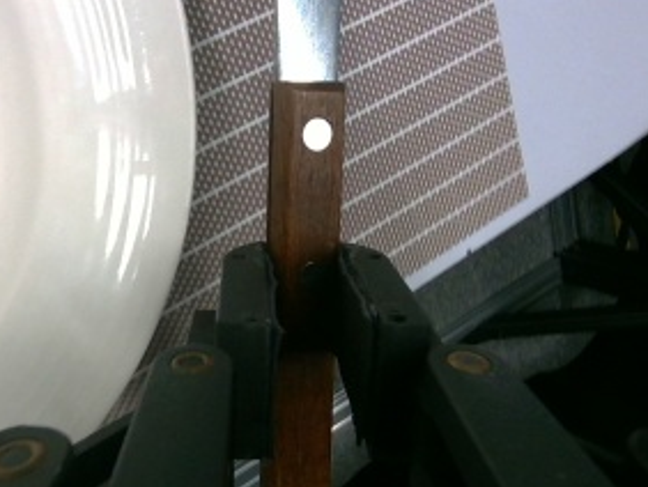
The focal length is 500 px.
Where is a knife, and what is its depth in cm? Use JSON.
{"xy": [309, 90], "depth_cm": 8.1}
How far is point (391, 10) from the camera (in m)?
0.15
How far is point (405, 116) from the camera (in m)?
0.17
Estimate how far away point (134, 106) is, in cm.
10.2
